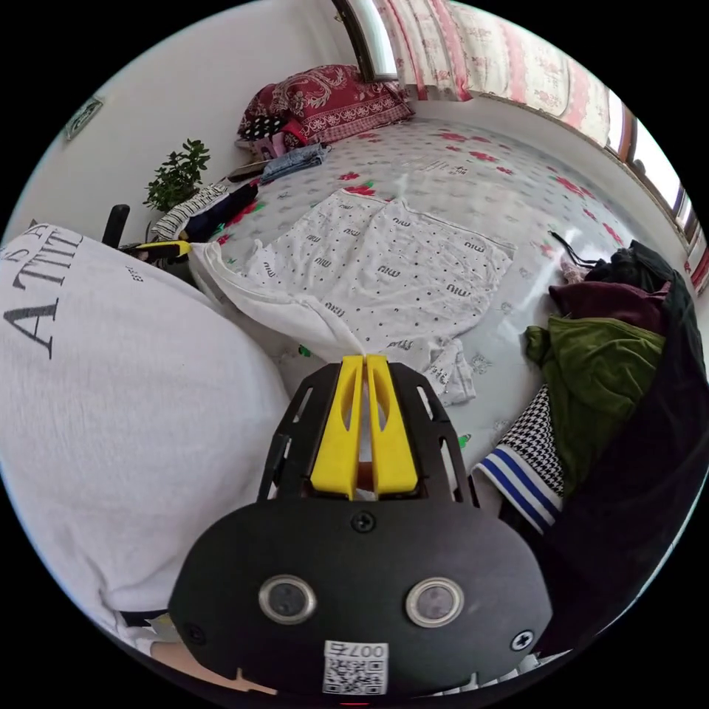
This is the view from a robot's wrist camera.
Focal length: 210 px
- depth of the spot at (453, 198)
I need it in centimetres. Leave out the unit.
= 59.1
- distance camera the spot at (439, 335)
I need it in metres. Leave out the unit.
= 0.418
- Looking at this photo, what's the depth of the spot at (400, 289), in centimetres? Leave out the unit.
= 47.6
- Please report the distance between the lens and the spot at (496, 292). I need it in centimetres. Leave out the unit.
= 43.3
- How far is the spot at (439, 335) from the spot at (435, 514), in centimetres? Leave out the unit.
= 41.7
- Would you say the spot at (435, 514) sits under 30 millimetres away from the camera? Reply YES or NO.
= NO.
